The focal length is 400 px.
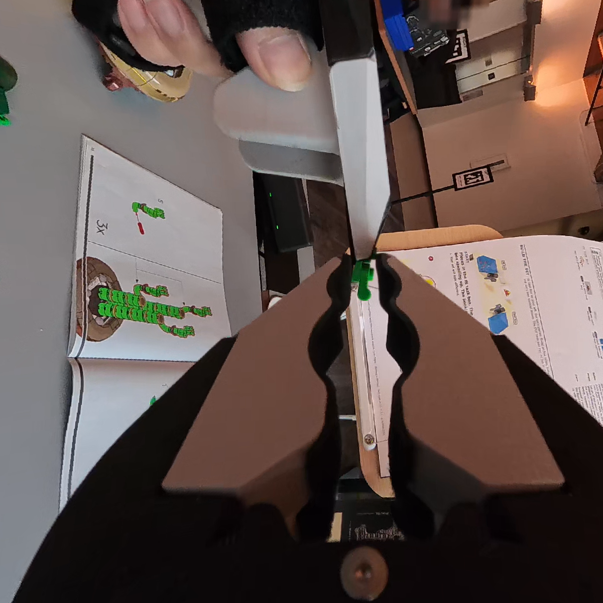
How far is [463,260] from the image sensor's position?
513 mm

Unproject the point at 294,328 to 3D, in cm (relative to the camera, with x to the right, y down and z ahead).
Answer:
(0.0, 0.6, 10.0)

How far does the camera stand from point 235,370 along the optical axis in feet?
0.297

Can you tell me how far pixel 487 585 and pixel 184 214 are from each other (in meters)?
0.481

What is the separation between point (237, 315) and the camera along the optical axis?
53.2 cm

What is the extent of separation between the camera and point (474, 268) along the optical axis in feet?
1.667

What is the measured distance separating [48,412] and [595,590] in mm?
356

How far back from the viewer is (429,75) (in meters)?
2.610

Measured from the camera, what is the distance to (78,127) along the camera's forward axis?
38.9 centimetres

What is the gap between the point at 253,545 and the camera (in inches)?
2.20

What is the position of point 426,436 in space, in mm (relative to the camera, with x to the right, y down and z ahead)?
(23, 24, 69)

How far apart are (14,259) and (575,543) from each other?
0.369m

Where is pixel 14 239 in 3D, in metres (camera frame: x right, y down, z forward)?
(-0.199, -0.045, 0.330)

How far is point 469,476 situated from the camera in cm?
6.2

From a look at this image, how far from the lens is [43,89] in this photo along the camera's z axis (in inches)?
14.52

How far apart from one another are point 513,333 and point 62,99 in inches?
20.85
